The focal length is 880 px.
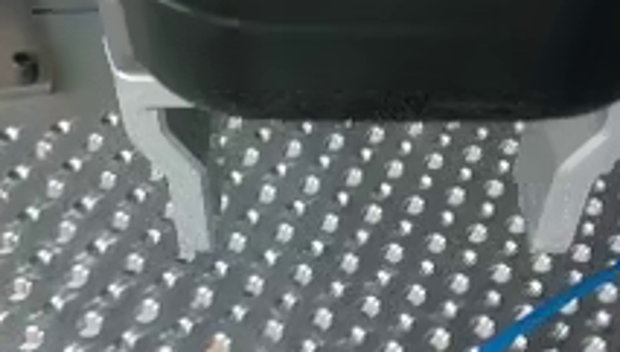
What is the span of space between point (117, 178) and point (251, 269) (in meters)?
0.064

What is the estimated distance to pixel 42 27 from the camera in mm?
389

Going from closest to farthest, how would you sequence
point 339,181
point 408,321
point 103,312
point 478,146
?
point 103,312 < point 408,321 < point 339,181 < point 478,146

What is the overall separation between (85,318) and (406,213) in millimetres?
135

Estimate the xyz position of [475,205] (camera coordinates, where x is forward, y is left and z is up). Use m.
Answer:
(0.375, -0.070, -0.012)

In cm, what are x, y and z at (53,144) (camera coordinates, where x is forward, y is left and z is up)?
(35.0, 10.1, 1.3)

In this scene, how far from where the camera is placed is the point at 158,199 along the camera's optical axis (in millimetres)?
343

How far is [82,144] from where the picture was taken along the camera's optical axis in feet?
1.159

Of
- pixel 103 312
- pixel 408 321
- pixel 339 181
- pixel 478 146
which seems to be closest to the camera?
pixel 103 312

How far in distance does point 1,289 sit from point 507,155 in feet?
0.724

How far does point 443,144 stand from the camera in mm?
395

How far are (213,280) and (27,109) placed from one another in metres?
0.108

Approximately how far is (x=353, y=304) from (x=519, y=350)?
0.065m

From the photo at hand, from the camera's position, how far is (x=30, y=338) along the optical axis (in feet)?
0.982

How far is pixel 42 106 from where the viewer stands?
0.361m

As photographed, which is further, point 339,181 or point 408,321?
point 339,181

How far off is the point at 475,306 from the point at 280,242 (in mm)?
79

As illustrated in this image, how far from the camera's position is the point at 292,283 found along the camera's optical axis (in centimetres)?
33.2

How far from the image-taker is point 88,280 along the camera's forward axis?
31.6cm

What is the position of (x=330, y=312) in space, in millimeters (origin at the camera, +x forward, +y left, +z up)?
(327, -8, -51)

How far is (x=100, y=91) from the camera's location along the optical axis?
37.2 centimetres

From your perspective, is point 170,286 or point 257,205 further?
point 257,205
